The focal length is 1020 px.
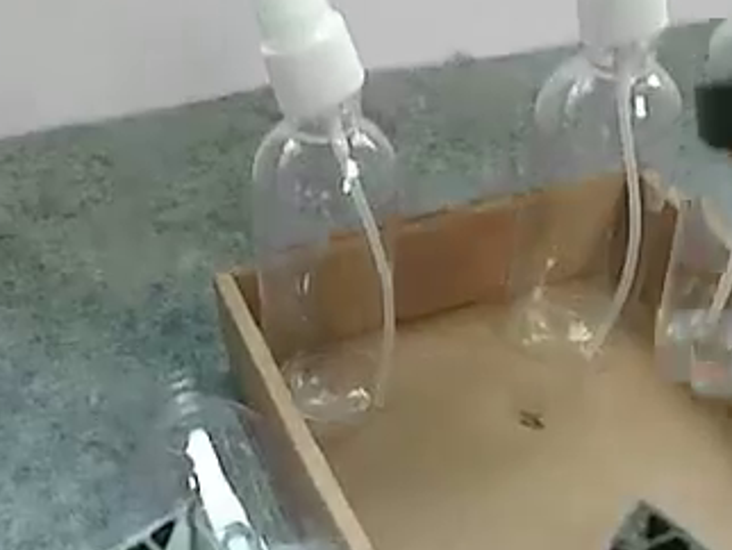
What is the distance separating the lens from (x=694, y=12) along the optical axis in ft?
1.719

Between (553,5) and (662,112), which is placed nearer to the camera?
(662,112)

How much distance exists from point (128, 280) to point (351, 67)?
0.151m

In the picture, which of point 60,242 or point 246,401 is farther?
point 60,242

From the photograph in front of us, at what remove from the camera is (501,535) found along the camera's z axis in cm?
29.0

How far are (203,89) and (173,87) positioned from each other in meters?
0.014

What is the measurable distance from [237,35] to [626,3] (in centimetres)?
22.0

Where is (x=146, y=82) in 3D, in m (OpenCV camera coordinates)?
(-0.098, -0.085, 0.460)

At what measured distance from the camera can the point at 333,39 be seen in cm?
25.7

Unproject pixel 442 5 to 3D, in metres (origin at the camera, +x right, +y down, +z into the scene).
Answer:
(0.033, -0.119, 0.482)

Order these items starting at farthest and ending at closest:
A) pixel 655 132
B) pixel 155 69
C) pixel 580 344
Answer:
1. pixel 155 69
2. pixel 580 344
3. pixel 655 132

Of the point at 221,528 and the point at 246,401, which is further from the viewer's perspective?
the point at 246,401

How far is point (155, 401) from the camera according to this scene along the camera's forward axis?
0.328 meters

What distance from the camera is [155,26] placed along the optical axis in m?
0.448

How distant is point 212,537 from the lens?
0.280 meters

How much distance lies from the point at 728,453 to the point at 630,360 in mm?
45

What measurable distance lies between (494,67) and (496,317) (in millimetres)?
175

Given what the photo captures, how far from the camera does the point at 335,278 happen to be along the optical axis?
308mm

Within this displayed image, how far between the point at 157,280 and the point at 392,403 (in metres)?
0.105

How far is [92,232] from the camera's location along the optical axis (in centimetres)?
39.9

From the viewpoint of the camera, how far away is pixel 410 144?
1.465 ft

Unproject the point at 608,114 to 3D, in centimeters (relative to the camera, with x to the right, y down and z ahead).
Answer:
(6.7, -4.4, 30.3)

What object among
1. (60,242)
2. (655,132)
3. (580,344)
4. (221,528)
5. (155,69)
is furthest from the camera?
(155,69)
